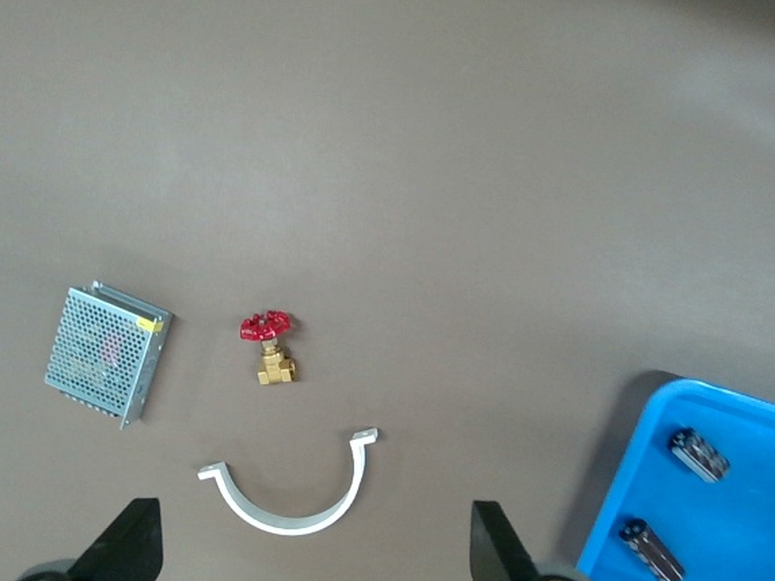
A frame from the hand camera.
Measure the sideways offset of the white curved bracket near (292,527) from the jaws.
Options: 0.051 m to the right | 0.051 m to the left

0.051 m to the left

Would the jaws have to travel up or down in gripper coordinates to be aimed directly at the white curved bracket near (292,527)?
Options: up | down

down

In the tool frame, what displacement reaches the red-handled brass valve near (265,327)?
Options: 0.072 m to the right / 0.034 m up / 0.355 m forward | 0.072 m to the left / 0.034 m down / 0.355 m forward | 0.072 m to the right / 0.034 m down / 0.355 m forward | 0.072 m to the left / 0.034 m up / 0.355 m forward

0.072 m to the left / 0.034 m up / 0.355 m forward

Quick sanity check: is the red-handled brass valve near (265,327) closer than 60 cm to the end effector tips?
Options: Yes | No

Yes

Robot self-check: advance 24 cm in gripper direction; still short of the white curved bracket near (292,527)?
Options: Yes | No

Yes

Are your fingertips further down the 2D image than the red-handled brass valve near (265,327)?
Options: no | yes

yes

